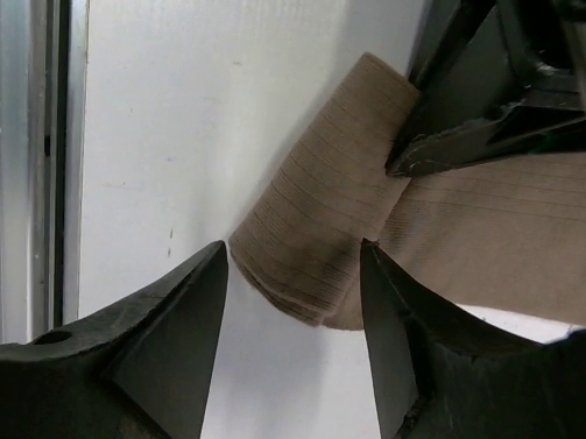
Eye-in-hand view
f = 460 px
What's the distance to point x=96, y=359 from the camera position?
Approximately 6.3 cm
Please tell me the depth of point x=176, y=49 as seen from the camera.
Approximately 15.3 cm
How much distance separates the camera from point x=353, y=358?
Approximately 20.4 cm
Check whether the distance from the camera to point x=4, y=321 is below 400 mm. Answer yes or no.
Yes
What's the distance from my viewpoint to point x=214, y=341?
Approximately 13.3 cm
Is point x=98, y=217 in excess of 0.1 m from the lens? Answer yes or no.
Yes
